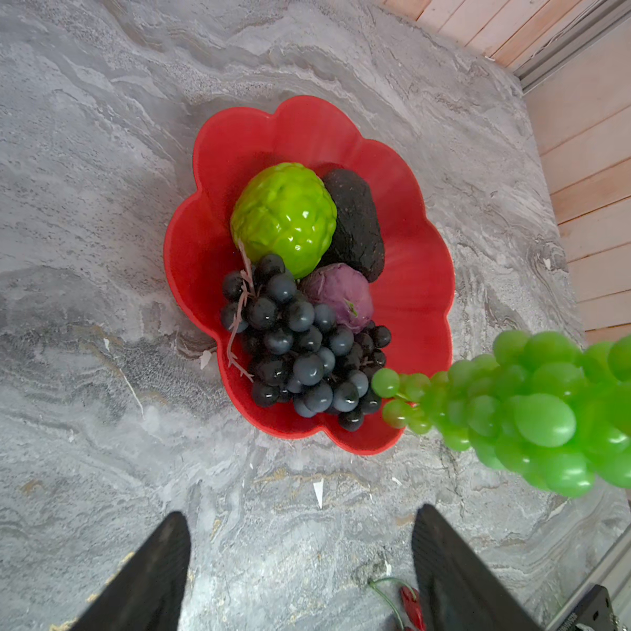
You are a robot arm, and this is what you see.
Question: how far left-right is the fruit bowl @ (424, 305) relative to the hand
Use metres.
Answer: right 0.118 m

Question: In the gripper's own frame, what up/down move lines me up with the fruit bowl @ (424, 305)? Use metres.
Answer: down 0.043 m

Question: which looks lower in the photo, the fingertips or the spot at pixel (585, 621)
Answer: the spot at pixel (585, 621)

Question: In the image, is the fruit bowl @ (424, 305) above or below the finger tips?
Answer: above

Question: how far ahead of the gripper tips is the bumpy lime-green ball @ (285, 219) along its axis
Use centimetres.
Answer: 16.6 cm

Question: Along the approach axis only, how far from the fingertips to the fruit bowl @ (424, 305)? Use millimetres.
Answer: 237 mm

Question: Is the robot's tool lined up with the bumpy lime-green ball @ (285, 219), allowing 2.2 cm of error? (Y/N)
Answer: N

